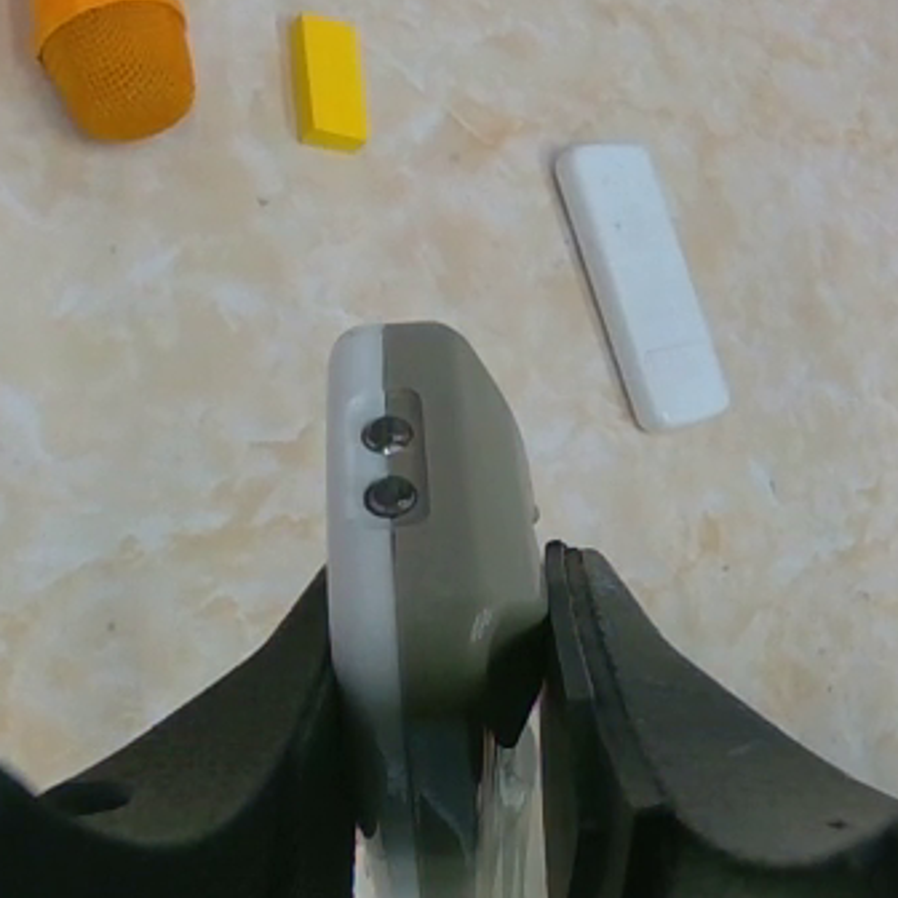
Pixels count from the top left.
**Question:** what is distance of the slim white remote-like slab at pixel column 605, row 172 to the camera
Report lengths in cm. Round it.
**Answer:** 52 cm

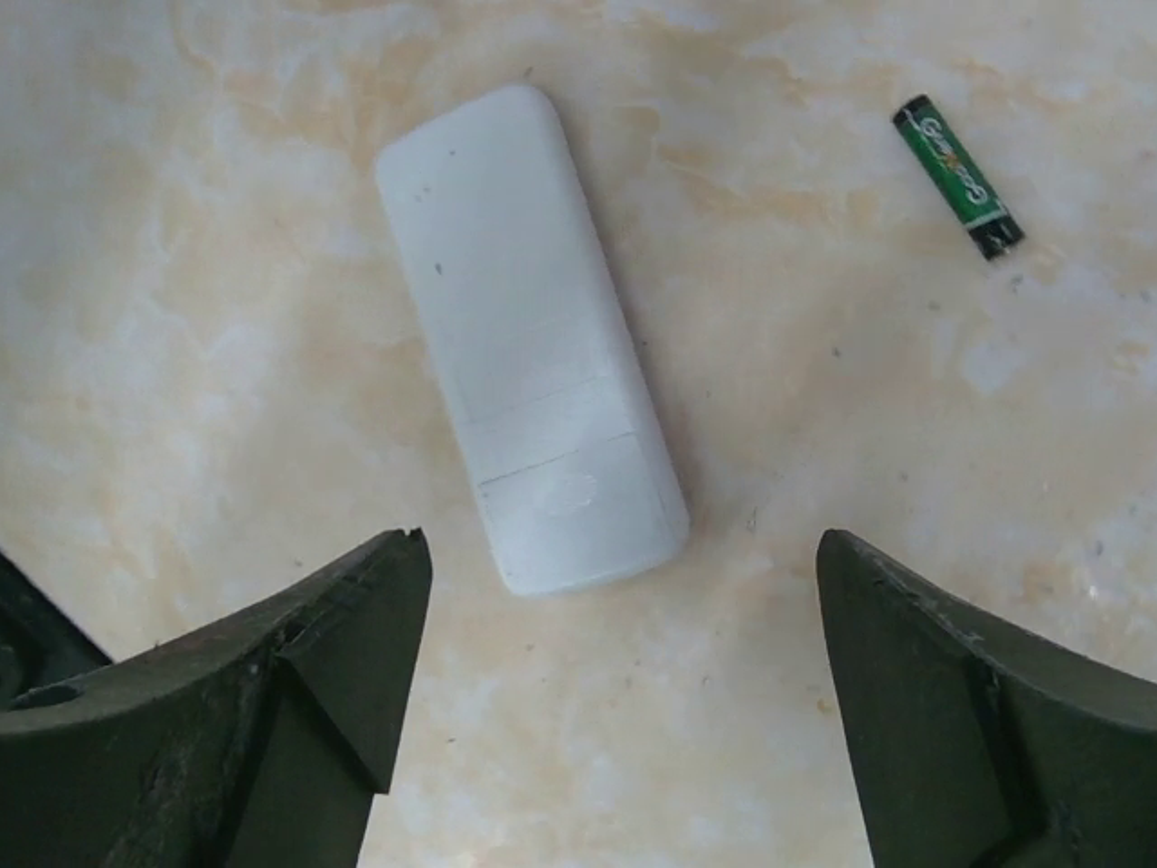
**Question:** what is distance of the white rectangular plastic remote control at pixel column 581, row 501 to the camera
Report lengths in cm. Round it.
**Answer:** 21 cm

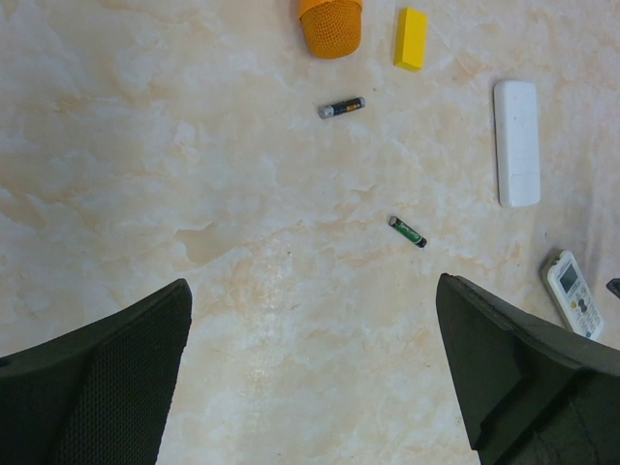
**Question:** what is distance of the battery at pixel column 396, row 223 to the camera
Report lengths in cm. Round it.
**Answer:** 38 cm

